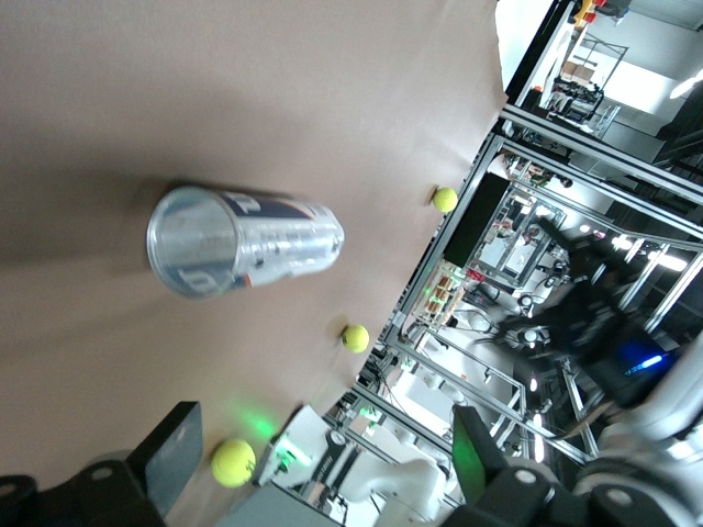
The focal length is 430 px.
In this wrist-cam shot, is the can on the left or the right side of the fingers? left
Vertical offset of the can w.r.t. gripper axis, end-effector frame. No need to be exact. 0.07 m up
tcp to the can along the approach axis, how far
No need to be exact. approx. 0.14 m
